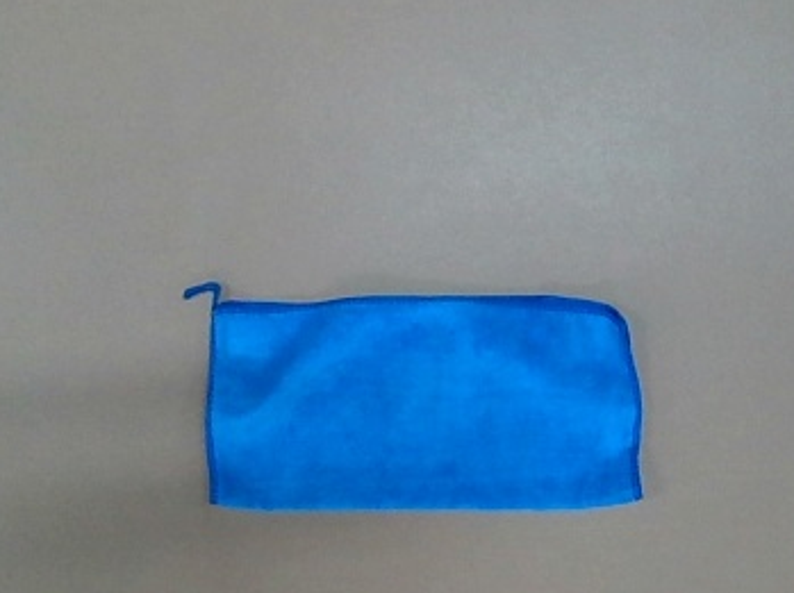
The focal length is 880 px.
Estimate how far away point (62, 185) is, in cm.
60.0
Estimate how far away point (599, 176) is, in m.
0.596
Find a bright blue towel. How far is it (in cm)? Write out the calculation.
Pixel: (365, 401)
Endpoints: (208, 397), (640, 397)
Span in the image = 640 - 208 = 432 px
True span ≈ 29.8 cm
Distance = focal length · true span / span in the image = 880 · 29.8 / 432 = 60.7 cm
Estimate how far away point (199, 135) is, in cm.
59.5
